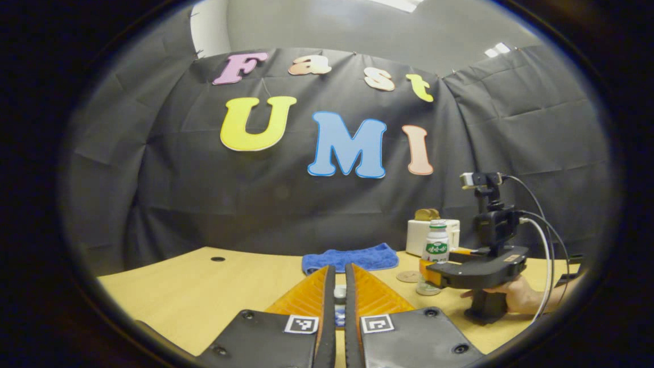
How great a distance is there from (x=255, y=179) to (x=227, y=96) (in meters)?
0.576

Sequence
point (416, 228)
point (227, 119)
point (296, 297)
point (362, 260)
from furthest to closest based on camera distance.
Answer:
point (227, 119) > point (416, 228) > point (362, 260) > point (296, 297)

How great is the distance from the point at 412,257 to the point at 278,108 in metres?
0.986

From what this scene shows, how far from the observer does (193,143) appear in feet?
2.360

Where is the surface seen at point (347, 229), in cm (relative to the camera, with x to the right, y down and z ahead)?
(8.7, 22.6, 77.6)

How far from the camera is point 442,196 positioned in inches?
33.24

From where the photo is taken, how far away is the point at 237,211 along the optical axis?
734 millimetres

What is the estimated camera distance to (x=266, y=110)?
0.804 meters

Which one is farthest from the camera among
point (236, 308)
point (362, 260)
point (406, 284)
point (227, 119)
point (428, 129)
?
point (428, 129)

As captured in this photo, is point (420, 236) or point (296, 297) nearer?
point (296, 297)

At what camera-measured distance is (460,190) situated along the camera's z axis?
0.804 meters

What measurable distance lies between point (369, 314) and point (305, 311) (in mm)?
29

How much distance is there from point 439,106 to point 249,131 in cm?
115.8

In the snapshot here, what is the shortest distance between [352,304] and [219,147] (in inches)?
35.04

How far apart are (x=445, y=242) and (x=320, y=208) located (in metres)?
0.542

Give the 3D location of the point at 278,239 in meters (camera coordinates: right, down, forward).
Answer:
(-0.215, 0.269, 0.743)

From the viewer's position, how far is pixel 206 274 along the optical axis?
16.01 inches

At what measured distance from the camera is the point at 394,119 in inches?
34.76

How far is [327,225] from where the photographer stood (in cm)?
77.0

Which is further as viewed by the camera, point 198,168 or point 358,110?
point 358,110

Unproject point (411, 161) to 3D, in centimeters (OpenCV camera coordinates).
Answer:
(42.6, -13.4, 85.9)

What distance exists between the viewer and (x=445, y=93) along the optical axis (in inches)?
37.26

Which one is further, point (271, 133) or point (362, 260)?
point (271, 133)
